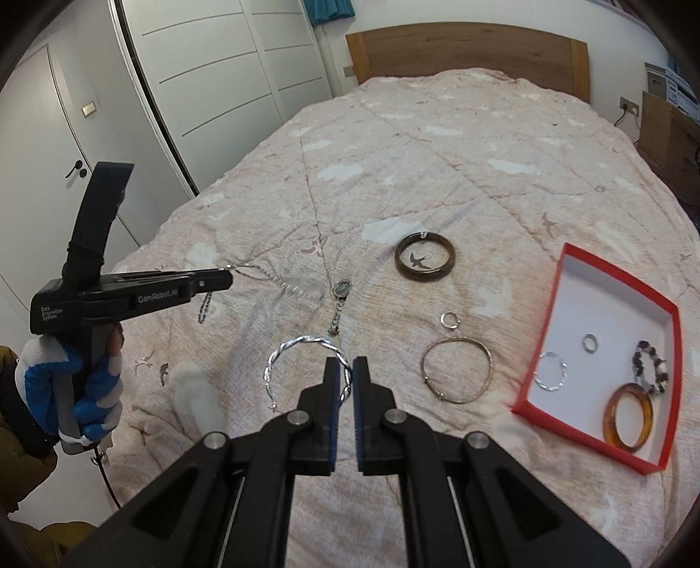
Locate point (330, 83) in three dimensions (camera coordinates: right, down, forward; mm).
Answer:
(-126, -1601, 1575)

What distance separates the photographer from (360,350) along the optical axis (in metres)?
0.261

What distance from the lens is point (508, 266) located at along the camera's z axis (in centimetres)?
27.3

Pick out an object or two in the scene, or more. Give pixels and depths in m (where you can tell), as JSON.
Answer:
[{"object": "thin silver bangle", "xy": [438, 393]}, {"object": "red box", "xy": [621, 280]}, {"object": "twisted silver bangle", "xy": [313, 339]}, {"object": "silver watch", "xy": [341, 302], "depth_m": 0.306}, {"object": "silver hoop", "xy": [551, 372]}, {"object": "amber bangle", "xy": [608, 420]}]

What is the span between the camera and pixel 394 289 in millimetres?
298

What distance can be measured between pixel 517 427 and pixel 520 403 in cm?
2.3

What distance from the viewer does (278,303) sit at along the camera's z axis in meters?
0.329

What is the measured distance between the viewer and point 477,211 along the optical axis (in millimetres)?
350

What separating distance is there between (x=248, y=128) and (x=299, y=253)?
1195 millimetres

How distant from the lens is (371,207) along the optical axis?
409 millimetres

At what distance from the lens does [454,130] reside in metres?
0.600

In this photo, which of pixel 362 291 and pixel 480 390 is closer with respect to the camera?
pixel 480 390

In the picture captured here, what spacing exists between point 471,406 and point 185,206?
2.710 feet

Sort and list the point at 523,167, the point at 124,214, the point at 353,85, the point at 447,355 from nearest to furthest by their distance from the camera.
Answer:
the point at 447,355 < the point at 523,167 < the point at 124,214 < the point at 353,85

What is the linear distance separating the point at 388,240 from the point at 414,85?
1.215 m

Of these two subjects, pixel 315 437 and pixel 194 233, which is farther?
pixel 194 233

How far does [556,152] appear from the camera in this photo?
46.1 cm

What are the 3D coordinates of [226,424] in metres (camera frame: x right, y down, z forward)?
(-0.125, 0.136, 0.238)
